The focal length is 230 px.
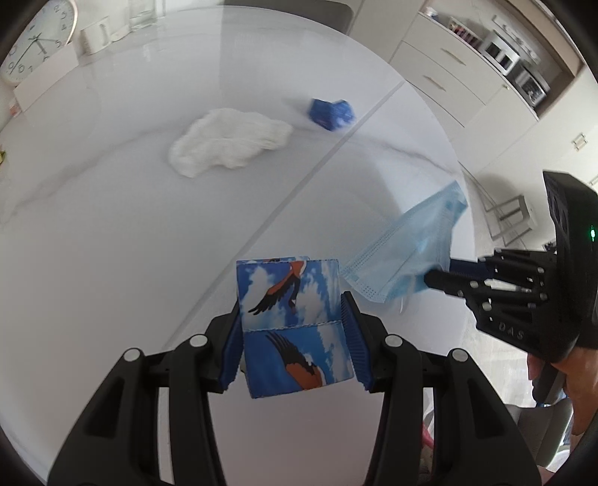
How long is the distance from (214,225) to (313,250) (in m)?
0.083

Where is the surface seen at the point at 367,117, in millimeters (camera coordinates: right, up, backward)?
(103, 180, -277)

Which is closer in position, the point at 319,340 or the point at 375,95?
the point at 319,340

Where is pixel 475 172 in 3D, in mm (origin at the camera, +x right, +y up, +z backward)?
(1616, 647, -1519)

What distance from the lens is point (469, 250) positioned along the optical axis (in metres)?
0.238

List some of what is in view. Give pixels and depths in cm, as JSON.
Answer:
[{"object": "blue wrapper", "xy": [331, 112], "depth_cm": 22.6}, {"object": "white tissue", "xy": [227, 142], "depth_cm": 18.9}, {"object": "bird-printed packet", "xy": [293, 329], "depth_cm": 9.6}]

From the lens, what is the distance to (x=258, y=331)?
0.093m

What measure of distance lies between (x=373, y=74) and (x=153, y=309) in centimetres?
50.8

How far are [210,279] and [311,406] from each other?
0.410ft

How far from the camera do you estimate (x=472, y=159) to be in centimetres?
144.4

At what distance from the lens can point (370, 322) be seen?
87 millimetres

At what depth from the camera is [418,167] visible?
0.864 feet

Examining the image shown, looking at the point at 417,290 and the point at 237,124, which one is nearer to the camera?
the point at 417,290

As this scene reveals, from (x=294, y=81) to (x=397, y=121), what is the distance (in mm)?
167

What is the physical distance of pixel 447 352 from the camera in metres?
0.185

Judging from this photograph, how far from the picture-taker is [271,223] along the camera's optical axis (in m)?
0.188

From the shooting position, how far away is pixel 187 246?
0.546 ft

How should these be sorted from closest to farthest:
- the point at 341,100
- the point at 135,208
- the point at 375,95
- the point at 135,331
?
the point at 135,331 < the point at 135,208 < the point at 341,100 < the point at 375,95
